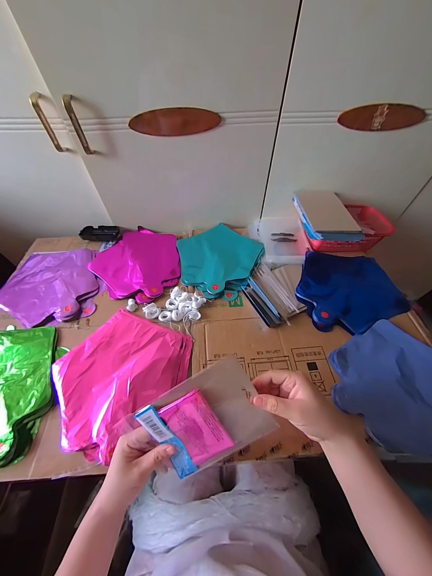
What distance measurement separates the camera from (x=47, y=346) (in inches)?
17.19

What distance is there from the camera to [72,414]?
36.3 cm

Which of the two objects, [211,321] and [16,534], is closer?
[211,321]

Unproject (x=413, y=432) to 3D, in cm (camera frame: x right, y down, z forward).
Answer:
(33.8, 24.8, 36.4)

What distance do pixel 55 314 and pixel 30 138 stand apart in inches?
34.46

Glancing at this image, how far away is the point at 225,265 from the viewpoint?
56.2 cm

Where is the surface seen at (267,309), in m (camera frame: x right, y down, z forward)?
(0.113, 0.047, 0.465)

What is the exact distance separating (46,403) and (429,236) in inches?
61.20

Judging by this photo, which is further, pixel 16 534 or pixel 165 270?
pixel 16 534

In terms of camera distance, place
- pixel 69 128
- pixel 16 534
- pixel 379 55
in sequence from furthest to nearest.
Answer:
pixel 16 534
pixel 379 55
pixel 69 128

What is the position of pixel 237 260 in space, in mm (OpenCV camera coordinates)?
(57, -73, 574)

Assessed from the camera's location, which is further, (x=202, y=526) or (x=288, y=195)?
(x=288, y=195)

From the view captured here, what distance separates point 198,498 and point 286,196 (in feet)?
2.539

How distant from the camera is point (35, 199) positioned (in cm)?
93.8

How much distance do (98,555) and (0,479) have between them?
0.204 m

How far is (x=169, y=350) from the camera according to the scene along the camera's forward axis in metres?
0.425

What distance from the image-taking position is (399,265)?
3.720 feet

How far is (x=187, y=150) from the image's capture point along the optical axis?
1.942ft

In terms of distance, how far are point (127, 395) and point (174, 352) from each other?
0.109 metres

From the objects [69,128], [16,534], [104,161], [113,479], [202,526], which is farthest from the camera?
[16,534]

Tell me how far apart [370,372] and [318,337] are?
0.106m

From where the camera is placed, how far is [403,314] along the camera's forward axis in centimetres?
49.5

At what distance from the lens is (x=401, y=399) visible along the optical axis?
15.22 inches
